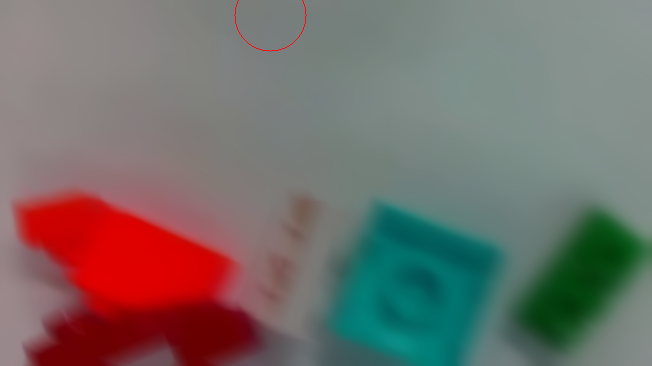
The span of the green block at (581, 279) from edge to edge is 1.6 centimetres.
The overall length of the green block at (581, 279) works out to 3.3 centimetres.
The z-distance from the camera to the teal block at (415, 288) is 19.9 centimetres.
